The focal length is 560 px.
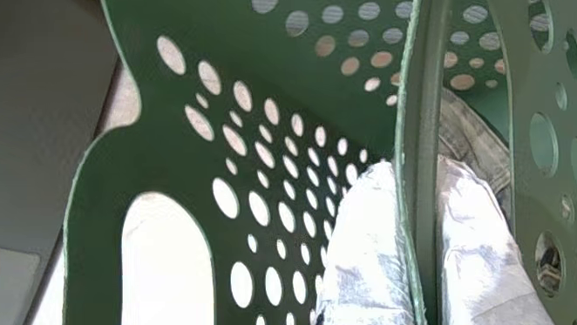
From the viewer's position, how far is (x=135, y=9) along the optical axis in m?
0.227

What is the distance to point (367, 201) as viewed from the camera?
110mm

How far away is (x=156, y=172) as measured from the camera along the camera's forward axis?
218 millimetres

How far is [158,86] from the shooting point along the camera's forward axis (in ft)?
0.749
